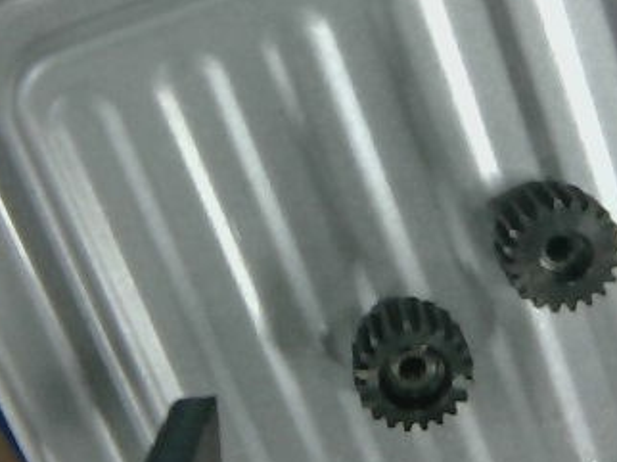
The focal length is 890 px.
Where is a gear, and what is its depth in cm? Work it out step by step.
Location: (412, 365)
Edges: (412, 298), (412, 426)
Size in the image = 426 - 298 = 128 px
True size ≈ 2.3 cm
Depth = focal length · true size / size in the image = 890 · 2.3 / 128 = 16.0 cm
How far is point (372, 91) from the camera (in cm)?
16.4
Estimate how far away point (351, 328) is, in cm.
17.2
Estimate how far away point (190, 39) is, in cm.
16.0
